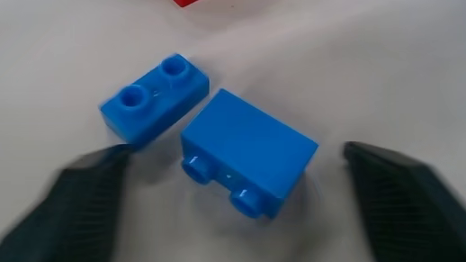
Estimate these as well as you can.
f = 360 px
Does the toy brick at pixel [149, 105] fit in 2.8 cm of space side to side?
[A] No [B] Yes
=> [B] Yes
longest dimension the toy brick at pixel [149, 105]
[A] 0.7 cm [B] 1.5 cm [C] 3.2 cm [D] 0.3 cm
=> [C] 3.2 cm
